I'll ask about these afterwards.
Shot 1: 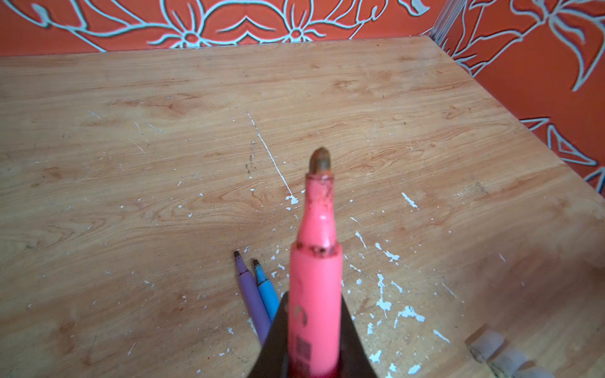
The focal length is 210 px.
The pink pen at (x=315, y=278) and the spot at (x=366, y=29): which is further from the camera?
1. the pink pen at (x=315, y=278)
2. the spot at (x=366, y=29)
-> 2
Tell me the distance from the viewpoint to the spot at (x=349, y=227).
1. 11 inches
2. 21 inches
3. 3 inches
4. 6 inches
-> 1
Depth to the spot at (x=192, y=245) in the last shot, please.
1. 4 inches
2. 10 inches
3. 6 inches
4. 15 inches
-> 2
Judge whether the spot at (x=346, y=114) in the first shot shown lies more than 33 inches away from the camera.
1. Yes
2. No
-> 2
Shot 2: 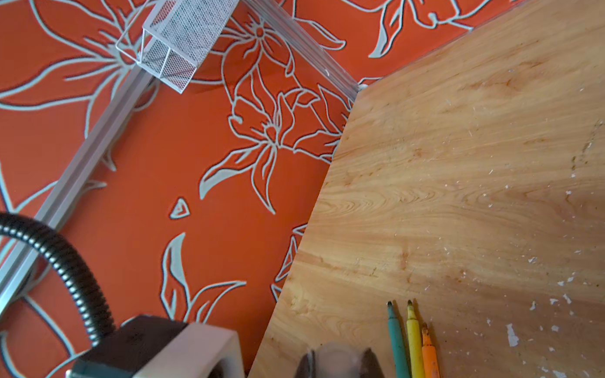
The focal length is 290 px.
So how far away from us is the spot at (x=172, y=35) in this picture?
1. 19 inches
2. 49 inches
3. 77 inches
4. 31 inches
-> 1
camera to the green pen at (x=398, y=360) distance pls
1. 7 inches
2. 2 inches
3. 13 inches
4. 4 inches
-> 3
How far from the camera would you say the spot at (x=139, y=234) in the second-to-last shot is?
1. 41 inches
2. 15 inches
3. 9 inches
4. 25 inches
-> 3
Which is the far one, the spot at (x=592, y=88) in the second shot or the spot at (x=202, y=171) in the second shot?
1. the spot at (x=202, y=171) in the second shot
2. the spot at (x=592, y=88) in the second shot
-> 1
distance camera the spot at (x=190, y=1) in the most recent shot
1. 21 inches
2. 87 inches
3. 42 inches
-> 1
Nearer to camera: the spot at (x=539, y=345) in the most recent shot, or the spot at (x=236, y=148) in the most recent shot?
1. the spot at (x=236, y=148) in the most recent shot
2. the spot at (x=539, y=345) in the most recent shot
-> 2
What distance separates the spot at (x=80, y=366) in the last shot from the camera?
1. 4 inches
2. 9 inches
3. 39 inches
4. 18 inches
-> 1
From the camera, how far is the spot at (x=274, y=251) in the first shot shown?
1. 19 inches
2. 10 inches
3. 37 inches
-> 2
